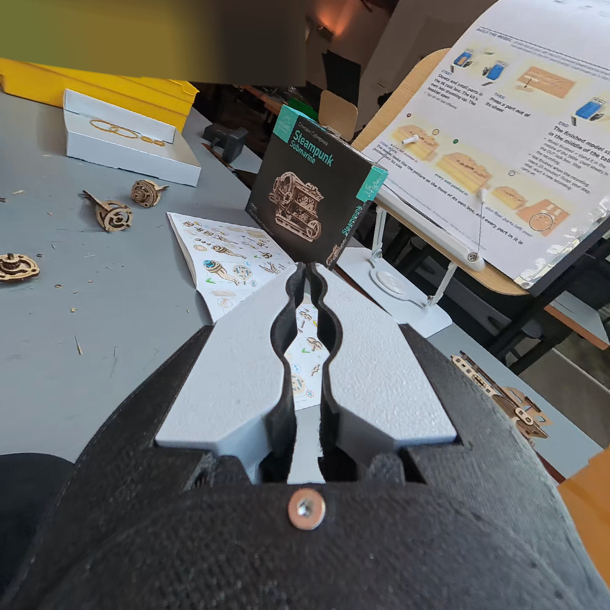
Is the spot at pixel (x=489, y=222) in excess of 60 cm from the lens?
No.
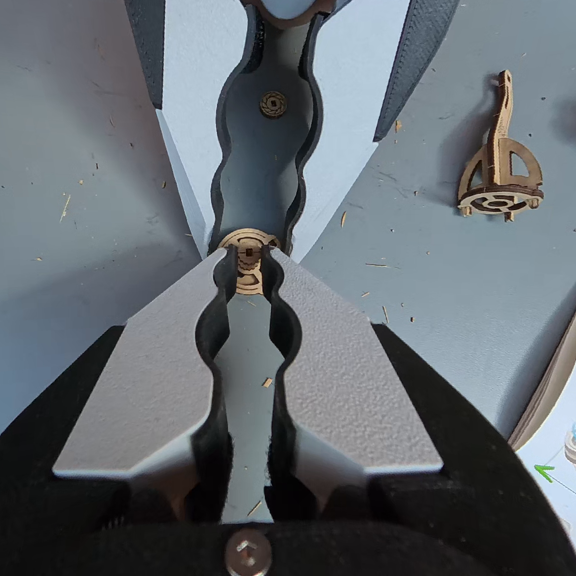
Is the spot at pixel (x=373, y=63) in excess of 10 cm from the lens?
Yes.
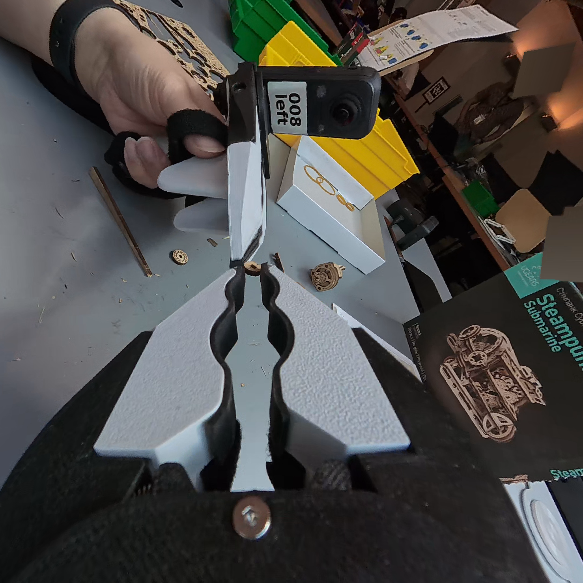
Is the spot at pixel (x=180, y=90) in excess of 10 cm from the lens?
Yes.
